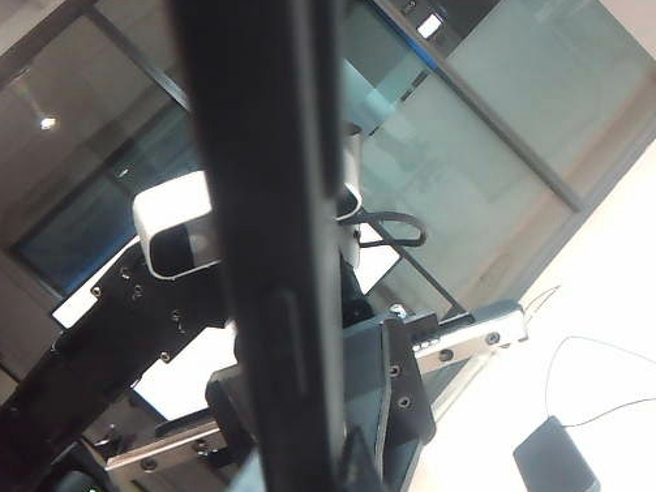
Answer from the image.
camera-nearest of pixel (597, 21) and pixel (232, 446): Pixel (232, 446).
pixel (331, 482) range from camera: 0.08 m.
Distance (pixel (65, 64), pixel (99, 5)): 0.36 m.
pixel (65, 64) distance from lens: 3.17 m.
range offset pixel (99, 5) behind pixel (373, 322): 2.96 m.
